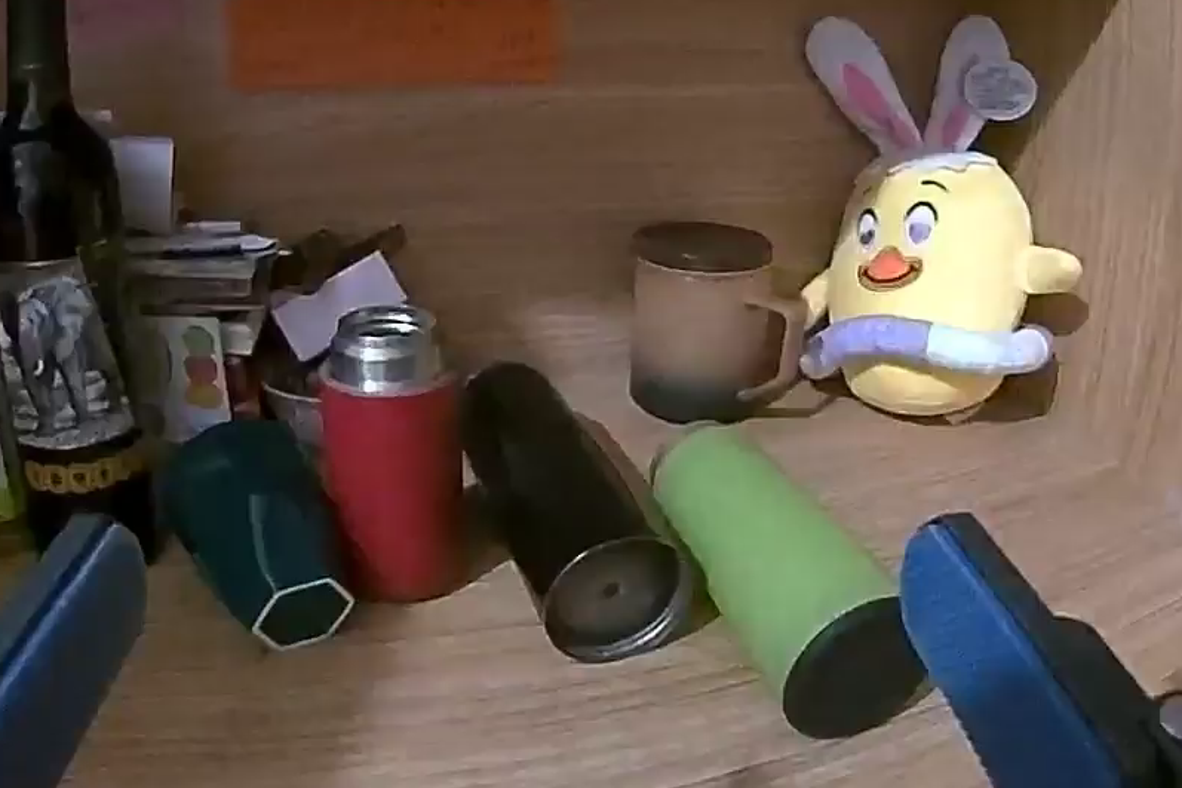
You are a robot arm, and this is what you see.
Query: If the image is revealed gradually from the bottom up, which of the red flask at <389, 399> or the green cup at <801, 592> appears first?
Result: The green cup.
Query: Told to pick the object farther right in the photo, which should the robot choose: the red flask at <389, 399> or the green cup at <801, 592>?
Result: The green cup.
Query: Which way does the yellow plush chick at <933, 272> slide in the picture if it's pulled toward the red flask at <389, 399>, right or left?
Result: Left.
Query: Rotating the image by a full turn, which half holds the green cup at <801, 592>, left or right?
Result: Right.
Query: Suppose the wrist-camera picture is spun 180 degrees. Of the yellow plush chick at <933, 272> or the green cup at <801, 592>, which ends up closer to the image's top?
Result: The green cup.
